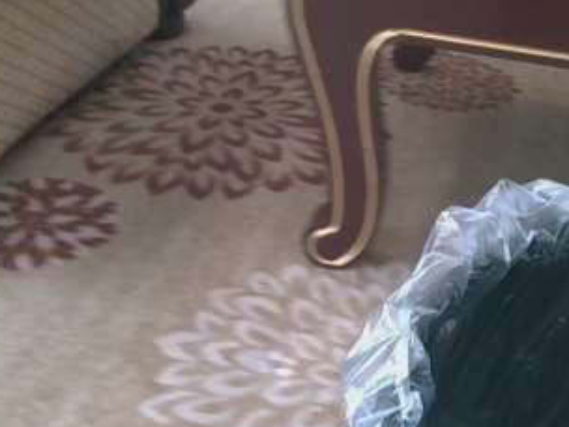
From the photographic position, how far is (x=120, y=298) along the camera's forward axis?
89.0cm

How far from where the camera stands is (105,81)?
139.5 cm

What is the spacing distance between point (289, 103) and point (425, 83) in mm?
300

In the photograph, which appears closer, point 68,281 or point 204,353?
point 204,353

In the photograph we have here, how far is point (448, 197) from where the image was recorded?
1.106m

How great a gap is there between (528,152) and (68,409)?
2.833ft

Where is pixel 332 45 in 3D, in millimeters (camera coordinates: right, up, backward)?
(52, 177, -800)

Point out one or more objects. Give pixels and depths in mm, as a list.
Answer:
- curved table leg [343,100]: 829 mm

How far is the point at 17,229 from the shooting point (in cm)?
100.1

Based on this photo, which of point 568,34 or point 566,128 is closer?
point 568,34

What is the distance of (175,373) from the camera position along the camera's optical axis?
2.583 ft

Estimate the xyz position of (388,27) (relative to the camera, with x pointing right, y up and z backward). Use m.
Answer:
(0.108, 0.190, -0.771)

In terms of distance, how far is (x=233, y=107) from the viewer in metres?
1.338

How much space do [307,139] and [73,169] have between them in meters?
0.373

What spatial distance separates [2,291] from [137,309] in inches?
6.47

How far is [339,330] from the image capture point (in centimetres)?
85.2

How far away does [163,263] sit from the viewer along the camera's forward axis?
0.951 meters

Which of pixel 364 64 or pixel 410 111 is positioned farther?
pixel 410 111
